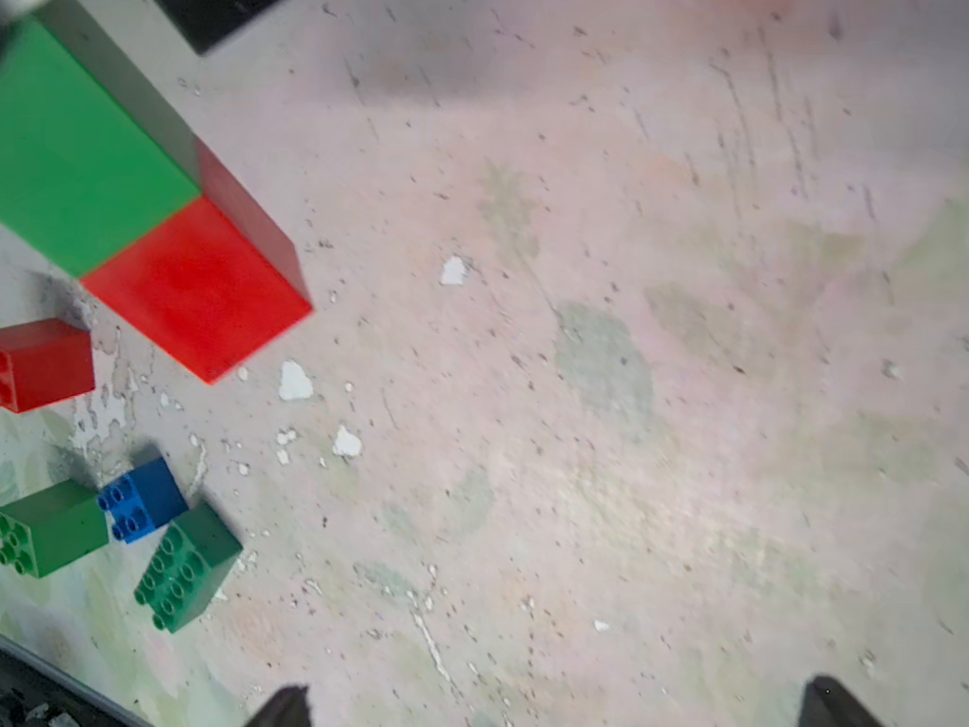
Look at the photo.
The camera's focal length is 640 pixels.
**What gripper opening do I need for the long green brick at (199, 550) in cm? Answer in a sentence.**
I'd estimate 3.6 centimetres.

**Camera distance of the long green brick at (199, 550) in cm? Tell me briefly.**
About 31.8 centimetres.

